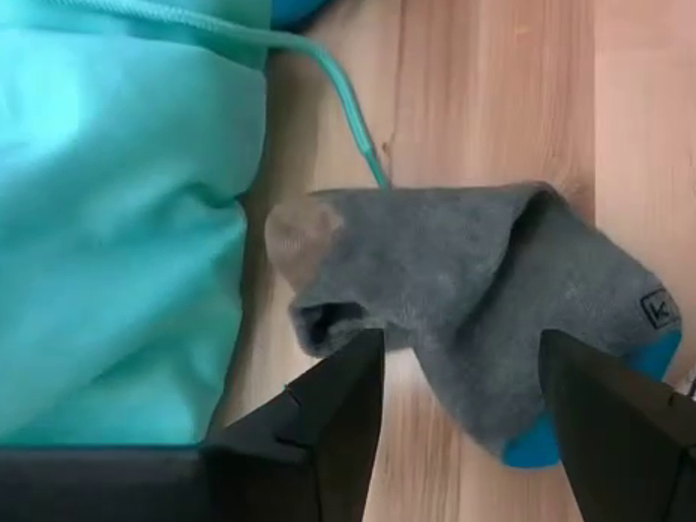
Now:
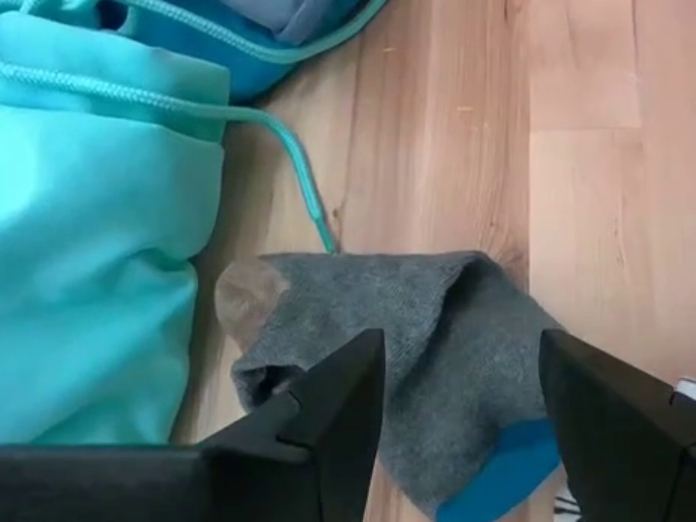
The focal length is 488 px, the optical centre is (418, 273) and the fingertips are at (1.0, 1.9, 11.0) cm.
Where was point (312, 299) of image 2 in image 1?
[368, 235]
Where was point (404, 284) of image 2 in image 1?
[465, 218]
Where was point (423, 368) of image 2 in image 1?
[488, 303]
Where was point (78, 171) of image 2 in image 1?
[125, 98]
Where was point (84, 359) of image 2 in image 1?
[141, 296]
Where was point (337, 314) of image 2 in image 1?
[395, 251]
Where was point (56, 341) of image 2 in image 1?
[112, 277]
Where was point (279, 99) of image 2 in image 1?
[321, 25]
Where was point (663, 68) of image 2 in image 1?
out of view
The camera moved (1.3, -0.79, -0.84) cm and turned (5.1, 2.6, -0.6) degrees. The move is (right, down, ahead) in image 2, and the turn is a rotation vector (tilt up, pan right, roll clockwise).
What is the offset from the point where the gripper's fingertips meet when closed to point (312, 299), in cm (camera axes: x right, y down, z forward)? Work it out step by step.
In image 1: (368, 235)
Lens distortion: small
With the camera's turn undone = (368, 235) rotated by (-5.1, -2.6, 0.6) degrees = (346, 278)
Disparity in x = 346 - 312 = 34 px
Pixels from centre = 346 - 418 = -72 px
Depth = (focal length * move right - pixels from centre * move ahead) / disparity = (488 * 1.3 - (-72) * (-0.84)) / 34 = (634.4 - 60.48) / 34 = 573.92 / 34 = 16.9 cm
Right of the camera = (x - centre x) * depth / focal length = (312 - 418) * 16.9 / 488 = -3.7 cm
Down from the camera = (y - centre y) * depth / focal length = (299 - 273) * 16.9 / 488 = 0.9 cm
Offset = (right, down, depth) - fingertips = (-3.7, 0.9, 16.9) - (1.0, 1.9, 11.0) = (-4.7, -1.0, 5.9) cm
Would closing now pinch that exact spot? no
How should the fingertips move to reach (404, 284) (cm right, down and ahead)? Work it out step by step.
In image 1: (465, 218)
Lens distortion: small
With the camera's turn undone = (465, 218) rotated by (-5.1, -2.6, 0.6) degrees = (443, 262)
Disparity in x = 443 - 404 = 39 px
Pixels from centre = 443 - 418 = 25 px
Depth = (focal length * move right - pixels from centre * move ahead) / disparity = (488 * 1.3 - 25 * (-0.84)) / 39 = (634.4 - (-21)) / 39 = 655.4 / 39 = 16.8 cm
Right of the camera = (x - centre x) * depth / focal length = (404 - 418) * 16.8 / 488 = -0.5 cm
Down from the camera = (y - centre y) * depth / focal length = (284 - 273) * 16.8 / 488 = 0.4 cm
Offset = (right, down, depth) - fingertips = (-0.5, 0.4, 16.8) - (1.0, 1.9, 11.0) = (-1.5, -1.5, 5.8) cm
Would closing now pinch that exact spot? no
